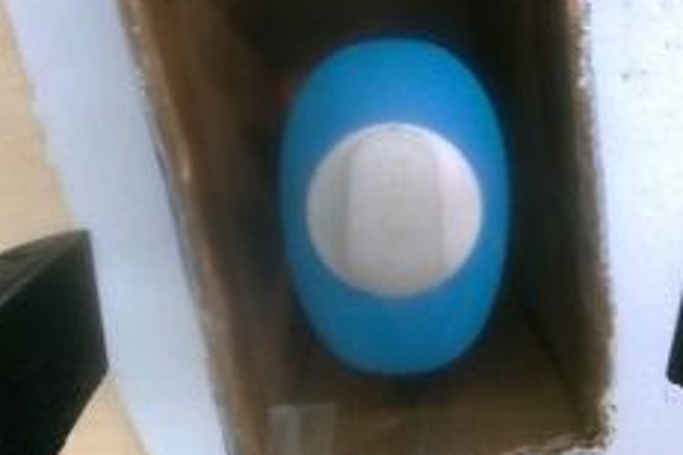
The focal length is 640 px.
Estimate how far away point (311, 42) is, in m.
0.300
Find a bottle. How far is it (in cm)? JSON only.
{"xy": [397, 223], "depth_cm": 11.8}
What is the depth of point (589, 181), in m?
0.143
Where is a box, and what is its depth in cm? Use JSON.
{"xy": [566, 107], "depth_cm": 14.4}
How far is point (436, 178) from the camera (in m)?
0.114
